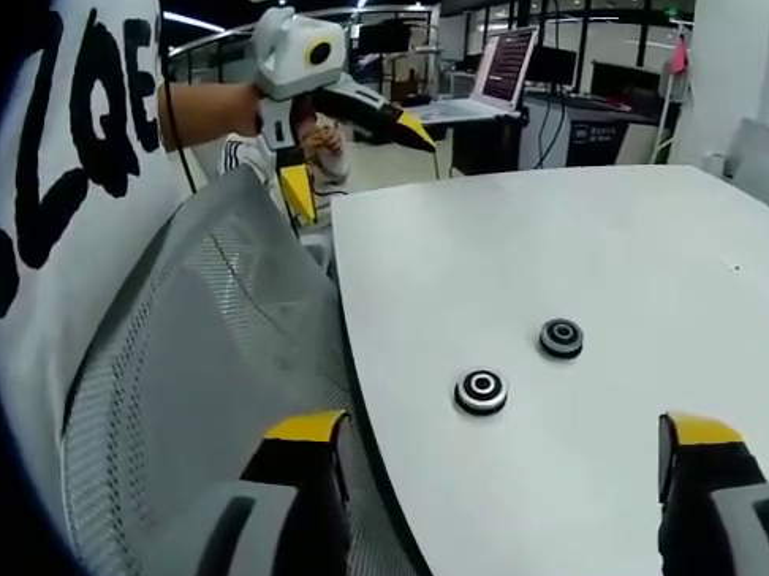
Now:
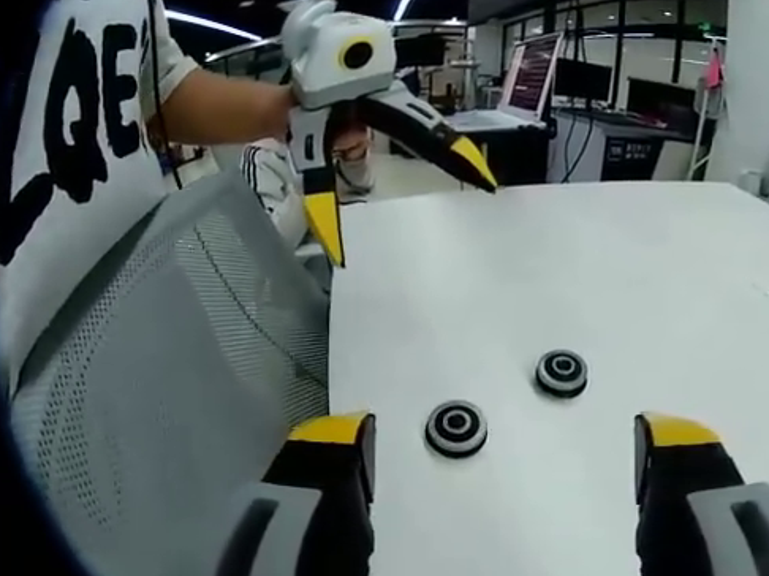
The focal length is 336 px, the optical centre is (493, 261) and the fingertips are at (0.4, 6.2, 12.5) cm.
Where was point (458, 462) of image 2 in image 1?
[485, 419]
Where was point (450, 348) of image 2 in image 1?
[460, 323]
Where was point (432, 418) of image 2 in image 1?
[461, 381]
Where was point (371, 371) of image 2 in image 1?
[389, 347]
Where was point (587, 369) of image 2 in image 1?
[583, 334]
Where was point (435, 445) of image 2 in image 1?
[464, 405]
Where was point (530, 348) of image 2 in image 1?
[530, 319]
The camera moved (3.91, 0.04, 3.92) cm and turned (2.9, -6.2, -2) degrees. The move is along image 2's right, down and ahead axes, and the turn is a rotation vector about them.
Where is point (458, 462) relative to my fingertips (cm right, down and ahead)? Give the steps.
In image 1: (485, 419)
Lens distortion: significant, but it mostly cancels in the depth
With the camera's turn undone = (485, 419) rotated by (-2.9, 6.2, 2) degrees = (516, 441)
Parallax in x = 516 − 458 = 58 px
Pixels from centre = 516 − 493 = 23 px
Depth = (focal length × move right − pixels from centre × move ahead) ÷ parallax = (336 × 3.91 − 23 × 3.92) ÷ 58 = (1313.76 − 90.16) ÷ 58 = 1223.6 ÷ 58 = 21.1 cm
Right of the camera ≈ -2.5 cm
Down from the camera ≈ 14.5 cm
Offset = (right, down, depth) − fingertips = (-2.5, 14.5, 21.1) − (0.4, 6.2, 12.5) = (-2.9, 8.3, 8.6) cm
Between the fingers? no
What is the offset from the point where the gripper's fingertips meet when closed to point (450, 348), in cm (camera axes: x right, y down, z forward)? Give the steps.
In image 1: (460, 323)
Lens distortion: small
With the camera's turn undone = (460, 323) rotated by (-2.9, 6.2, 2) degrees = (494, 340)
Parallax in x = 494 − 450 = 44 px
Pixels from centre = 494 − 493 = 1 px
Depth = (focal length × move right − pixels from centre × move ahead) ÷ parallax = (336 × 3.91 − 1 × 3.92) ÷ 44 = (1313.76 − 3.92) ÷ 44 = 1309.84 ÷ 44 = 29.8 cm
Right of the camera ≈ -4.0 cm
Down from the camera ≈ 8.0 cm
Offset = (right, down, depth) − fingertips = (-4.0, 8.0, 29.8) − (0.4, 6.2, 12.5) = (-4.4, 1.8, 17.3) cm
Between the fingers? no
